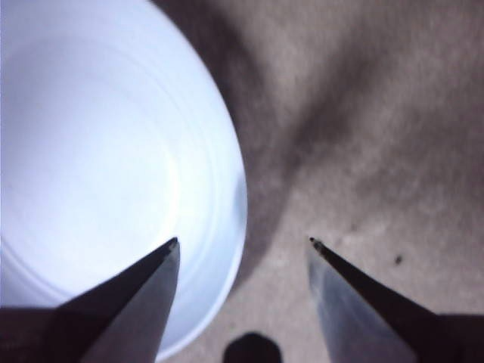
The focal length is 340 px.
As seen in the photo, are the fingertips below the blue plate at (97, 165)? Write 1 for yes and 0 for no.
1
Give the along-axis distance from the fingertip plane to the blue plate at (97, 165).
5.9 centimetres
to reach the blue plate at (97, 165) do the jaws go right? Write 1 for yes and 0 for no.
0
